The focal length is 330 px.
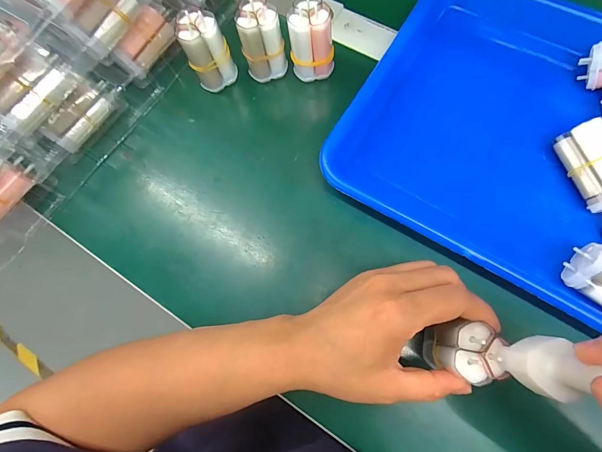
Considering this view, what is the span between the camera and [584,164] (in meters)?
0.25

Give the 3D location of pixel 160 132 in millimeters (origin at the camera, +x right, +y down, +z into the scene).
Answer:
(-137, -91, 326)

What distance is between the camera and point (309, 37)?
27.1cm

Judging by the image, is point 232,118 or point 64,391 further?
point 232,118

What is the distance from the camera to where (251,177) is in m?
0.30

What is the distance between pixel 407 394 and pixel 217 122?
279 millimetres

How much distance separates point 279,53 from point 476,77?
0.18 m

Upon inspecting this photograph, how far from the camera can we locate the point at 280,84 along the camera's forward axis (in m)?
0.33

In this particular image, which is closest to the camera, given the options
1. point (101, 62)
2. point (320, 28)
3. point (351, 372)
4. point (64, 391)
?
point (351, 372)

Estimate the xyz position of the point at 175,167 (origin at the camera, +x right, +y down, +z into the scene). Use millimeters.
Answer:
(-119, -56, 316)

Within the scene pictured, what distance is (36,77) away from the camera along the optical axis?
0.861ft

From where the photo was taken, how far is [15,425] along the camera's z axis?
20.6 centimetres

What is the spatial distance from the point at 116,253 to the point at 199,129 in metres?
0.14

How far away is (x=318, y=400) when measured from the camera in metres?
0.25

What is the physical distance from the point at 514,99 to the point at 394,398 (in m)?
0.27

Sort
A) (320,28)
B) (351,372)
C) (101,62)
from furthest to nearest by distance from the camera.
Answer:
(101,62) → (320,28) → (351,372)

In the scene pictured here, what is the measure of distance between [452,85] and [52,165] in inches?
14.38

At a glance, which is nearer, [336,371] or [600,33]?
[336,371]

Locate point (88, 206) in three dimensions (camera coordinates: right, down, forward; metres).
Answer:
(-0.195, -0.018, 0.310)

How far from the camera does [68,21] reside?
0.860 feet

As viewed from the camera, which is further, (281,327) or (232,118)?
(232,118)

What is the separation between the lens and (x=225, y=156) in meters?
0.31

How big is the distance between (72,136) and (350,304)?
0.28 metres
